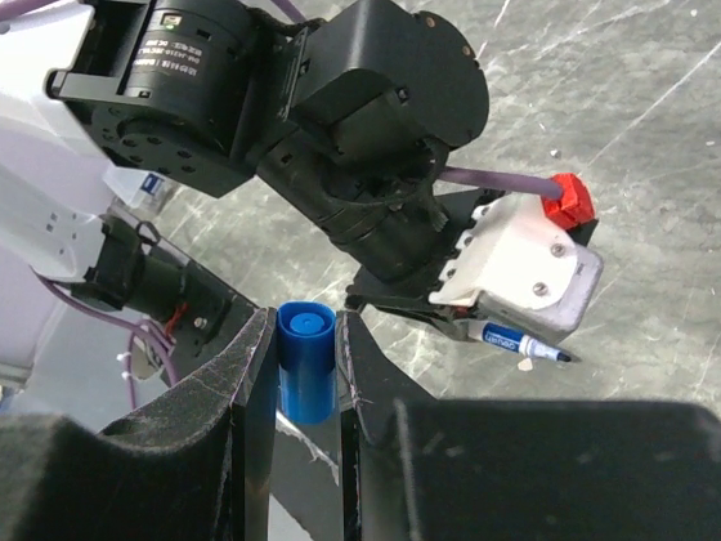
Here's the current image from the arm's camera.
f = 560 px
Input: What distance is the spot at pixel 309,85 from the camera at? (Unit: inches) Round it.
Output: 9in from the camera.
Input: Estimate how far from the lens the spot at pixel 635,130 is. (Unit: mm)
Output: Roughly 390mm from the viewpoint.
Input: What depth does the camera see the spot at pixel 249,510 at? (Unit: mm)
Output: 82mm from the camera.
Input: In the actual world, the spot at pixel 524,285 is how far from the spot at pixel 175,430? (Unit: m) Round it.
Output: Around 0.20m.
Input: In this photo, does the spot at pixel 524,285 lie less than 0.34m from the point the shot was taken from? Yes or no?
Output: Yes
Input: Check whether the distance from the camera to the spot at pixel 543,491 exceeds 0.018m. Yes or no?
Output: Yes
